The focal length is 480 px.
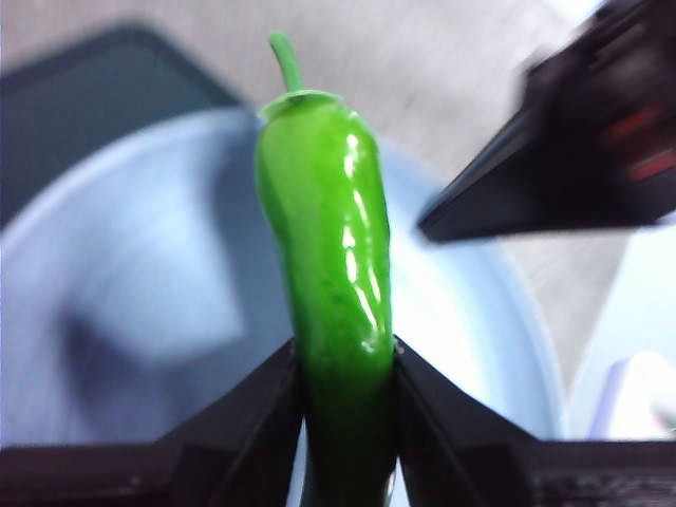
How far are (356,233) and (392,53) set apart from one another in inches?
17.00

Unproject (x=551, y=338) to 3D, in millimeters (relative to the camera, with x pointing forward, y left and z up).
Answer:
(382, -163, -67)

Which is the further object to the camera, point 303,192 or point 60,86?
point 60,86

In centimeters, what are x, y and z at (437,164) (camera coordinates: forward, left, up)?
(43.3, -8.3, 8.1)

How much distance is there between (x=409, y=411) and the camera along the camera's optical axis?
0.330ft

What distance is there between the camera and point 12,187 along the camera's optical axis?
0.284 meters

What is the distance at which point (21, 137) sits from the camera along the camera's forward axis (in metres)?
0.304

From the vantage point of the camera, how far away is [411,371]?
0.106 m

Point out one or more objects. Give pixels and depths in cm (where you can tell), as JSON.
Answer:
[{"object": "pepper", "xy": [331, 276], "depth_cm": 10.7}, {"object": "plate", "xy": [127, 306]}]

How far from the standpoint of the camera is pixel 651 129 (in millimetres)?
144

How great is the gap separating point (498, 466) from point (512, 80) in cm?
55.5

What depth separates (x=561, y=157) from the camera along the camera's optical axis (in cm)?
16.4

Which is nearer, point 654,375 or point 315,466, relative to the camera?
point 315,466

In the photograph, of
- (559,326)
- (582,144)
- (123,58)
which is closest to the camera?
(582,144)

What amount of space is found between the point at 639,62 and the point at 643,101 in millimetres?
11

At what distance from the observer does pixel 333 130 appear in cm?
11.1

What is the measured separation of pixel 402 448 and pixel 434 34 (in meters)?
0.519

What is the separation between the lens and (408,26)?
20.57 inches
